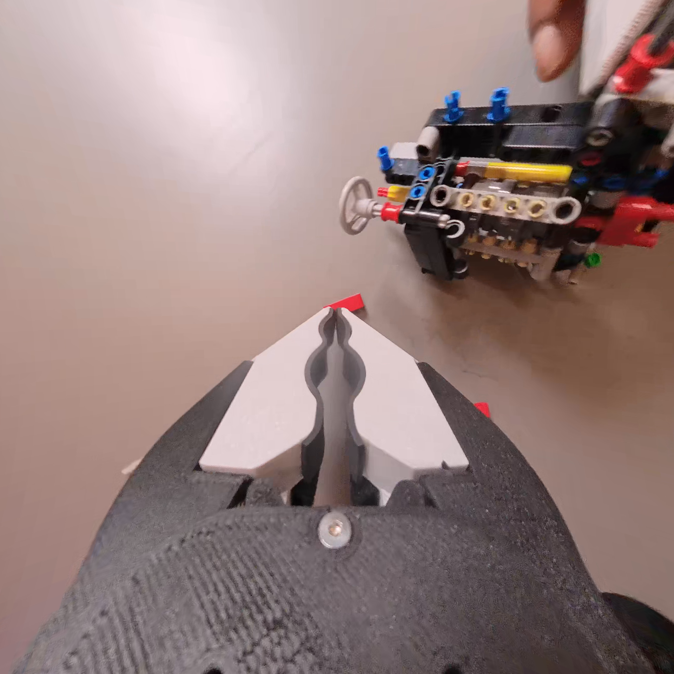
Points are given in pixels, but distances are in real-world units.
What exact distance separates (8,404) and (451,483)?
246 mm

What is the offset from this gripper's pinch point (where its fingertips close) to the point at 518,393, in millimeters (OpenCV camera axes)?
(112, 49, 21)

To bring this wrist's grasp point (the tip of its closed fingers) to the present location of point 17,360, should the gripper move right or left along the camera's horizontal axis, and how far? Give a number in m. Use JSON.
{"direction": "left", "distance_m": 0.189}

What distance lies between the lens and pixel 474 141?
109mm

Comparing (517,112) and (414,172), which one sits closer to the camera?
(517,112)

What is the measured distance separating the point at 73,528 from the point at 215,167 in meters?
0.23

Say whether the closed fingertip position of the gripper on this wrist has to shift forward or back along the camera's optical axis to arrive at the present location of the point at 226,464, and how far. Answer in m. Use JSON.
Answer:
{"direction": "back", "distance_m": 0.088}

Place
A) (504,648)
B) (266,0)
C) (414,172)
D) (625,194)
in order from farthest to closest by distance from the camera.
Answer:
1. (266,0)
2. (414,172)
3. (625,194)
4. (504,648)

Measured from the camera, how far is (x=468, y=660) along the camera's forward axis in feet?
0.12

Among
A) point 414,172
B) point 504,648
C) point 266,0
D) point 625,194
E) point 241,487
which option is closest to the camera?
point 504,648

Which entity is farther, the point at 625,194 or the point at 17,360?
the point at 17,360

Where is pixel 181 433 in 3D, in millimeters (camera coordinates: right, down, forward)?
(-39, 24, 72)

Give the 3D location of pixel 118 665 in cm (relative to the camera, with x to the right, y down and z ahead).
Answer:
(-2.9, 4.3, 3.7)

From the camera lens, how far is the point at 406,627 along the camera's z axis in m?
0.04

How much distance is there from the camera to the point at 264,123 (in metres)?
0.16

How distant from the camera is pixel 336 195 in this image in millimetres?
167

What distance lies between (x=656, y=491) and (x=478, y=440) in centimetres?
20.9

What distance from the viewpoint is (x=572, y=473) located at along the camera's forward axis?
0.578 ft

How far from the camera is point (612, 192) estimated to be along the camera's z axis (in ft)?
0.29

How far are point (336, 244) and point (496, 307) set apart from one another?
0.10 m

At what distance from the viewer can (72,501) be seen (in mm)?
172

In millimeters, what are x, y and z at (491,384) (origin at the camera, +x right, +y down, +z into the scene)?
(95, 29, 174)

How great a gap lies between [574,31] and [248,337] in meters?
0.18

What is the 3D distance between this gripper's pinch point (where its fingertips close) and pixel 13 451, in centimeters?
21.3

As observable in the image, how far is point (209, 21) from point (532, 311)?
251mm

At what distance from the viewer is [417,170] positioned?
0.396ft

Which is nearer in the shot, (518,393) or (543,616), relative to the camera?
(543,616)
